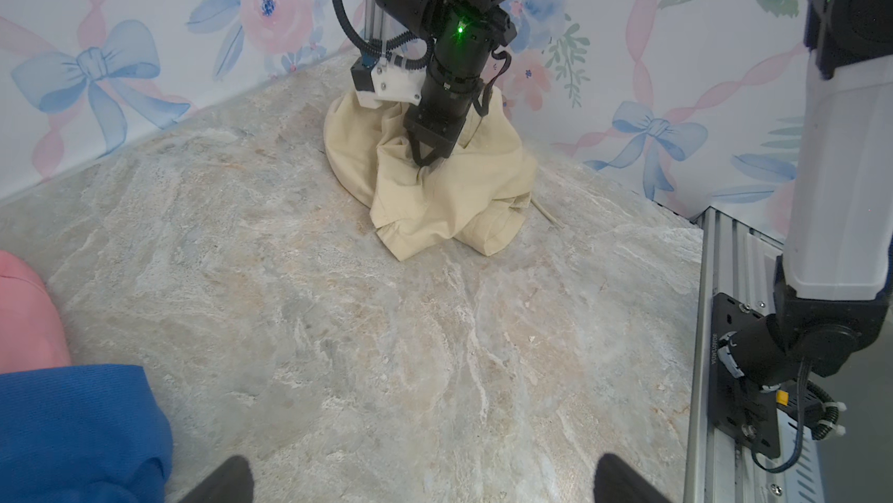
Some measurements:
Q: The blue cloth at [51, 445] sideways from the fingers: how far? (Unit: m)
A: left: 0.23
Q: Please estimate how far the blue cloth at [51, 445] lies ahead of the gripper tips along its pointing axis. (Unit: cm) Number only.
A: 9
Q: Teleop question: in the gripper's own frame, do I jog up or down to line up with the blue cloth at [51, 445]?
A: down
